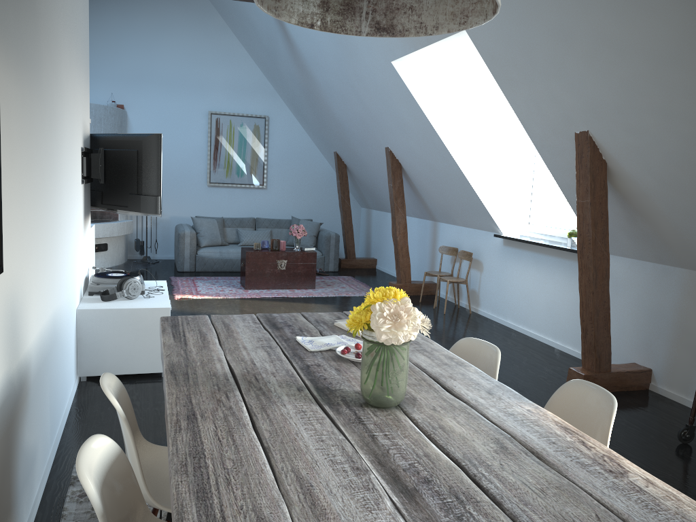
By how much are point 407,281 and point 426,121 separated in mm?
2395

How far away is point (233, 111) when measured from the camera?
9807mm

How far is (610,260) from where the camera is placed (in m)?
4.95

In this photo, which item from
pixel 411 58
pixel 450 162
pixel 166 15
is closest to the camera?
pixel 411 58

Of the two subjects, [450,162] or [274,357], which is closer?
[274,357]

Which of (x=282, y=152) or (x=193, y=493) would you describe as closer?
(x=193, y=493)

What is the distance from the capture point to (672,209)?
3927mm

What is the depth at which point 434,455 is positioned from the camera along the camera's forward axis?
1533mm

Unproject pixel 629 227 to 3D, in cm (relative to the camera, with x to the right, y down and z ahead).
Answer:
(208, -25, 446)

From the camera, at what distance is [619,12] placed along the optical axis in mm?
3183

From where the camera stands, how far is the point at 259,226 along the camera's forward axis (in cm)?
958

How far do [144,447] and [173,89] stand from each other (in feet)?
27.2

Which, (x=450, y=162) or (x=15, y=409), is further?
(x=450, y=162)

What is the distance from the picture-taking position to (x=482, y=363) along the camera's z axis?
8.36 ft

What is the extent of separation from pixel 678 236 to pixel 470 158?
249cm

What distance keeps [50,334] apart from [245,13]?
6.64m

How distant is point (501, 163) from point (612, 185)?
211cm

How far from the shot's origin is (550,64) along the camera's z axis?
154 inches

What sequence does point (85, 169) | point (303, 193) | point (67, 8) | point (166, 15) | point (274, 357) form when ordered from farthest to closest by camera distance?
1. point (303, 193)
2. point (166, 15)
3. point (85, 169)
4. point (67, 8)
5. point (274, 357)

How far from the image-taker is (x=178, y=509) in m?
1.23

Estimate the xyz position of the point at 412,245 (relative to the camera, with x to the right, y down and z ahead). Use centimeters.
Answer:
(92, -23, 867)

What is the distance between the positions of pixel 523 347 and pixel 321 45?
405 cm

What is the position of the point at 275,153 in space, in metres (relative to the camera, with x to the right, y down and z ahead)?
(-1.22, -1.81, 10.12)
